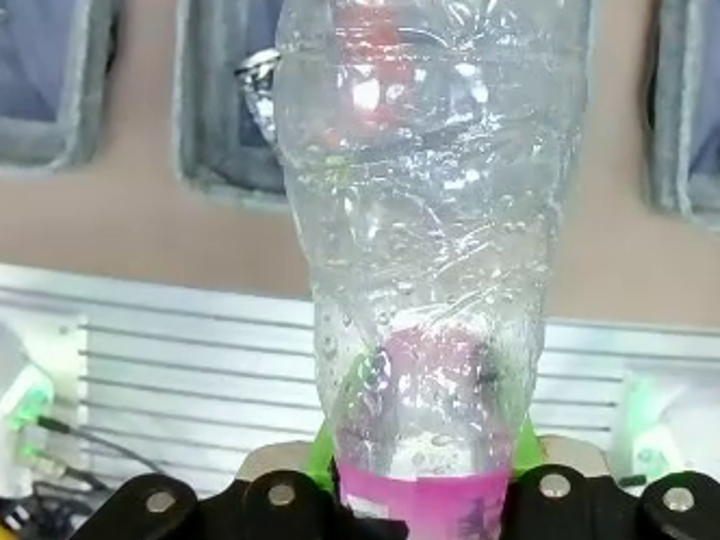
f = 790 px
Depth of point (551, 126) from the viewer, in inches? About 4.0 in
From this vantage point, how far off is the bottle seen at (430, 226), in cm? About 10.2 cm
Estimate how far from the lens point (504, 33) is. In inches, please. About 3.9 in
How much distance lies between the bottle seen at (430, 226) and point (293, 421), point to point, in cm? About 75.3 cm
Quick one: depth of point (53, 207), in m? About 0.624 m
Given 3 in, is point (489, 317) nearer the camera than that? No
